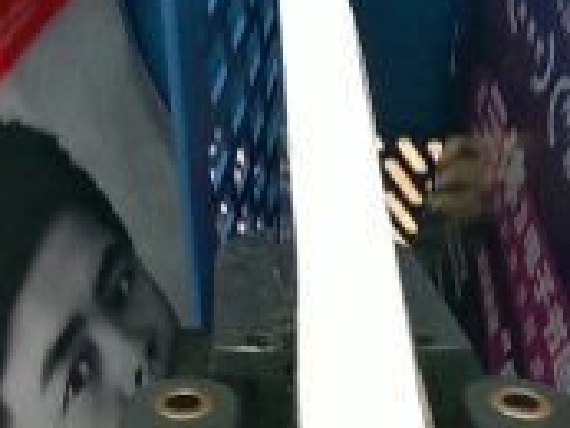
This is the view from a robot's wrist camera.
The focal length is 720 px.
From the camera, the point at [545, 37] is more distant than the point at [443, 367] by 2 inches.
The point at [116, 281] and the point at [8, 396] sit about 2 inches from each other.
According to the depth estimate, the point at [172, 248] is 10 inches from the camera.
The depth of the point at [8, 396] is 7 inches.
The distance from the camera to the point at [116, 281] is 9 inches.
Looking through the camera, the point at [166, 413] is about 3 inches away.
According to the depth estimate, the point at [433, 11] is 9 inches from the camera.
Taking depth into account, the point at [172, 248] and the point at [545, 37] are 7 inches apart.
